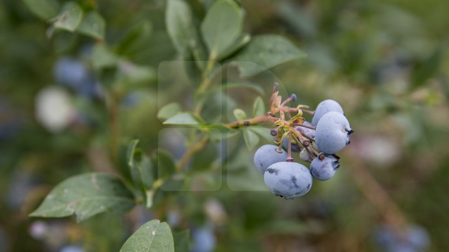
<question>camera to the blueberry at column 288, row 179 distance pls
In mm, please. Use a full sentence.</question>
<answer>The blueberry at column 288, row 179 lies at roughly 224 millimetres from the camera.</answer>
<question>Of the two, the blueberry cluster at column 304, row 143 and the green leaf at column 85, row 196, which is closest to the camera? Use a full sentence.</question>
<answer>The nearer to the camera, of the blueberry cluster at column 304, row 143 and the green leaf at column 85, row 196, is the blueberry cluster.</answer>
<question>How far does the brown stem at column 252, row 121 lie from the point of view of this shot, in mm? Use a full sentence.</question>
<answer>From the viewpoint of this photo, the brown stem at column 252, row 121 is 250 millimetres away.</answer>
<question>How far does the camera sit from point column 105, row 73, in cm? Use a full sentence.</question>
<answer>Measured from the camera, point column 105, row 73 is 33.2 centimetres away.</answer>
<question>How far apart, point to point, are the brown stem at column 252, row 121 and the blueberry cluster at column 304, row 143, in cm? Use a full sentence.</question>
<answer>The actual distance between the brown stem at column 252, row 121 and the blueberry cluster at column 304, row 143 is close to 2.4 centimetres.</answer>
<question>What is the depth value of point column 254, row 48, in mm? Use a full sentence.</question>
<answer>Looking through the camera, point column 254, row 48 is about 287 millimetres away.</answer>
